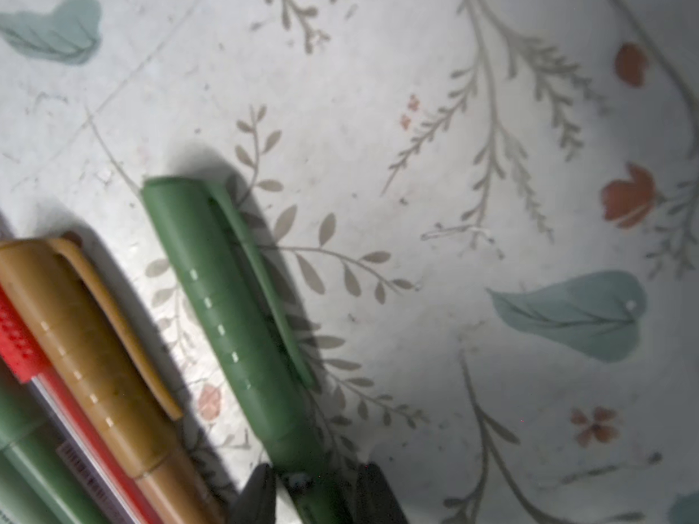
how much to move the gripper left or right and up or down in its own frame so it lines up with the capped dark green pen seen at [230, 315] Left: 0.8 in / up: 1.7 in
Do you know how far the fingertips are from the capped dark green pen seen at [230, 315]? About 1.9 in
